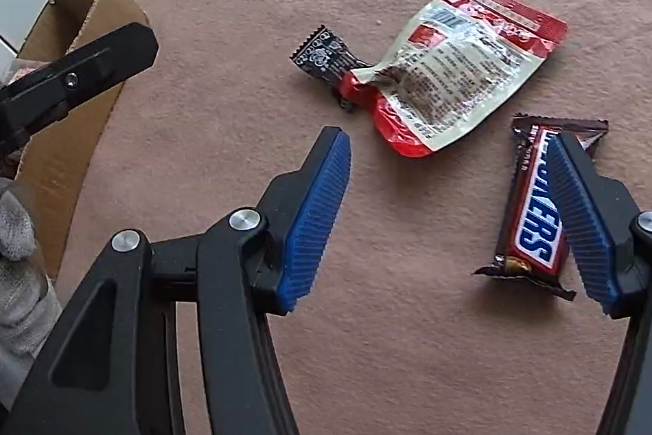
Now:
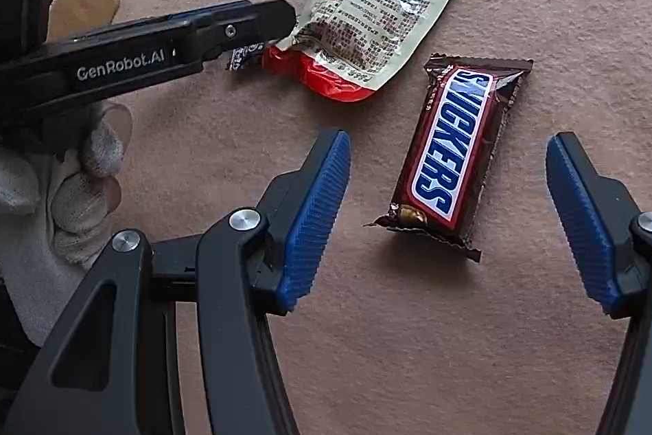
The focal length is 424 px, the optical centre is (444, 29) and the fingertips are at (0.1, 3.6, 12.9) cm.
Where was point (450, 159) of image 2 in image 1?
[549, 214]
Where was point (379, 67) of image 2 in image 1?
[445, 126]
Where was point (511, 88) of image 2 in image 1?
[593, 148]
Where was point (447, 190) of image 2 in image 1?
[547, 242]
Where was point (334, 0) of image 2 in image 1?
[420, 49]
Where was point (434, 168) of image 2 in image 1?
[534, 223]
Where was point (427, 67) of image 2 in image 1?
[513, 126]
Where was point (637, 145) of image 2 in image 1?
out of view
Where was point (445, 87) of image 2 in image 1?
[539, 149]
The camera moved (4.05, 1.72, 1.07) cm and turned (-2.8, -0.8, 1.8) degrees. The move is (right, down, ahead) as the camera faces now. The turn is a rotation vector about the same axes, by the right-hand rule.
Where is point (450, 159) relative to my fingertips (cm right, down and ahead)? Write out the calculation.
In image 1: (549, 214)
Lens distortion: too large to triangulate
Depth: about 13.4 cm
Right of the camera = (x - centre x) * depth / focal length = (450 - 444) * 13.4 / 424 = 0.2 cm
Down from the camera = (y - centre y) * depth / focal length = (159 - 29) * 13.4 / 424 = 4.1 cm
Offset = (right, down, depth) - fingertips = (0.2, 4.1, 13.4) - (0.1, 3.6, 12.9) = (0.1, 0.5, 0.5) cm
If I closed now, would that point be between the fingertips? yes
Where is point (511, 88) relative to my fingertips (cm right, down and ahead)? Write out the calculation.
In image 1: (593, 148)
Lens distortion: too large to triangulate
Depth: about 15.1 cm
Right of the camera = (x - centre x) * depth / focal length = (511 - 444) * 15.1 / 424 = 2.4 cm
Down from the camera = (y - centre y) * depth / focal length = (88 - 29) * 15.1 / 424 = 2.1 cm
Offset = (right, down, depth) - fingertips = (2.4, 2.1, 15.1) - (0.1, 3.6, 12.9) = (2.3, -1.5, 2.2) cm
If I closed now, would that point be between the fingertips? no
